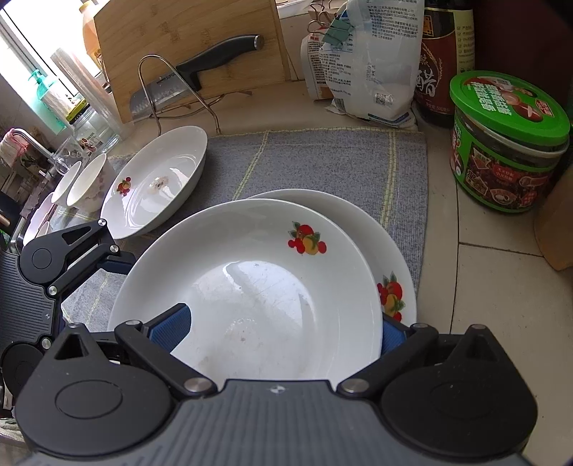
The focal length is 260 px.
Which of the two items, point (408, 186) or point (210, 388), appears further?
point (408, 186)

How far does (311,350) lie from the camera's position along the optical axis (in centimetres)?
13.3

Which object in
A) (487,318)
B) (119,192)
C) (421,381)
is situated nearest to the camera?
(421,381)

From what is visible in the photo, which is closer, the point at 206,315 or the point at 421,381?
the point at 421,381

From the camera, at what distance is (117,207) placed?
1.048ft

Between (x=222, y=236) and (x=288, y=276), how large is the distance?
0.052 meters

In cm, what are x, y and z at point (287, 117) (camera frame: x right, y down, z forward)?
(1.3, -15.6, 30.2)

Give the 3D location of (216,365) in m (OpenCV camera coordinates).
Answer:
(-0.035, 0.071, 0.144)

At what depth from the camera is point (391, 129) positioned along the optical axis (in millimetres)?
228

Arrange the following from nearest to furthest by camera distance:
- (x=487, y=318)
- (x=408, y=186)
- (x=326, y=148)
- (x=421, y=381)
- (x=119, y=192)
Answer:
1. (x=421, y=381)
2. (x=487, y=318)
3. (x=408, y=186)
4. (x=326, y=148)
5. (x=119, y=192)

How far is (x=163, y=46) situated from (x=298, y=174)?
278mm

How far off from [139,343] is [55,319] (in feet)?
0.382

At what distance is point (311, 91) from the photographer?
11.32 inches

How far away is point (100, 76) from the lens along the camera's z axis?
0.404 metres

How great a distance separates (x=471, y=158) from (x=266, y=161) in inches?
7.73

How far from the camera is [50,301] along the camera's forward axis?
0.423 feet

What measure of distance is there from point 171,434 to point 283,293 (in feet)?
0.393

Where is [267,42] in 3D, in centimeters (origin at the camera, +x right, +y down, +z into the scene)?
(-1.0, -21.7, 22.5)

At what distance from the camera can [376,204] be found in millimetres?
197

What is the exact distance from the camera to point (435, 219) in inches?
6.88

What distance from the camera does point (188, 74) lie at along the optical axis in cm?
27.5

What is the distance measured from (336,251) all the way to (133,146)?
19.73 inches

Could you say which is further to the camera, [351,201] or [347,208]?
[351,201]
